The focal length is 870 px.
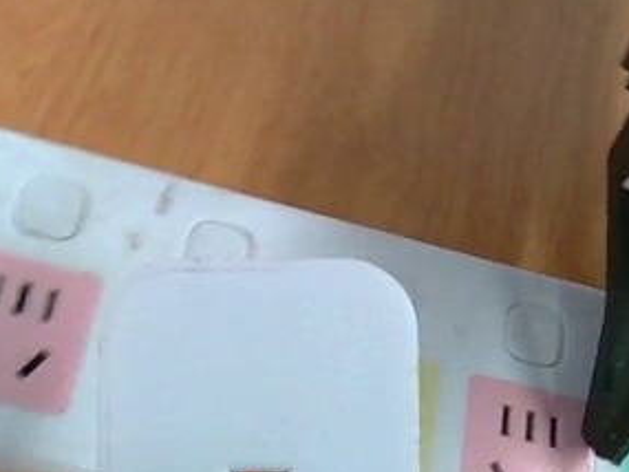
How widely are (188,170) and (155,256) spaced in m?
0.051

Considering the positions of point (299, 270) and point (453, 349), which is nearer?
point (299, 270)

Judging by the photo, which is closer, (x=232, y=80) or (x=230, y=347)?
(x=230, y=347)

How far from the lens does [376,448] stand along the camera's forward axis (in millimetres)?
77

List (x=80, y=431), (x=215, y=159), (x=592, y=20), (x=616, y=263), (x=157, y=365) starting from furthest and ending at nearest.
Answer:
(x=592, y=20)
(x=215, y=159)
(x=616, y=263)
(x=80, y=431)
(x=157, y=365)

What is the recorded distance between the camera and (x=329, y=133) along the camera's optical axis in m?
0.267

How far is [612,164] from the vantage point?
0.224 meters

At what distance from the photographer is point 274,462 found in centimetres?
7.6

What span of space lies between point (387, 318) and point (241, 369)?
1.4cm

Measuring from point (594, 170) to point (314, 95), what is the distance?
9.6 centimetres

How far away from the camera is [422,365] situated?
213mm

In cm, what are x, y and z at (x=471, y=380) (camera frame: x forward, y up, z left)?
(21.4, -3.5, -3.8)

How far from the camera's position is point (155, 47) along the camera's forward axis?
0.864ft

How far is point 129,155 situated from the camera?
247mm

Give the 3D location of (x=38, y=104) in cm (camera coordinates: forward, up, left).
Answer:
(24.6, 3.8, 8.0)

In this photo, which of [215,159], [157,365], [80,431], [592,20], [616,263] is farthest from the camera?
[592,20]

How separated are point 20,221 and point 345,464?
14.4 cm

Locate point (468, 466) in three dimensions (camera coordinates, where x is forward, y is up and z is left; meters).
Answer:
(0.205, -0.054, -0.036)

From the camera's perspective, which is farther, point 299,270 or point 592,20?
point 592,20

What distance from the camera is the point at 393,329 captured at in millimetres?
78

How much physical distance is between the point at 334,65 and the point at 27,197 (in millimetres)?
115

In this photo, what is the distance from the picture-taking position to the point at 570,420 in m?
0.217

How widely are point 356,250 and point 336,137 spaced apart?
5.9cm
